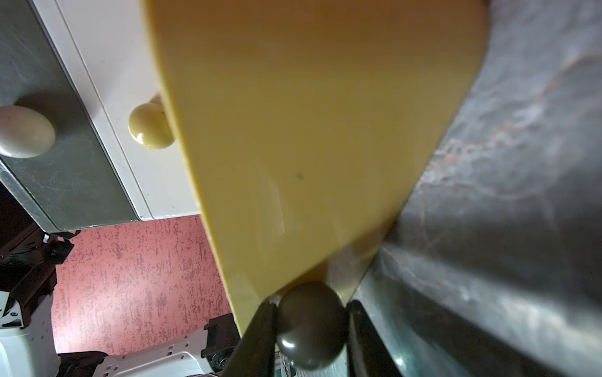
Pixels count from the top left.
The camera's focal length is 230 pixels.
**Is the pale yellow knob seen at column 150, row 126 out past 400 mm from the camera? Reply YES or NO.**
NO

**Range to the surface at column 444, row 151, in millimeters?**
53

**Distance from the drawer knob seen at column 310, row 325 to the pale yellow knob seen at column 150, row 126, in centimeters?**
15.4

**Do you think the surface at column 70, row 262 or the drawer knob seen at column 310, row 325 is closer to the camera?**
drawer knob seen at column 310, row 325

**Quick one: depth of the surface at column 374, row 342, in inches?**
2.8

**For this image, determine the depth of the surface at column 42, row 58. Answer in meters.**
0.147

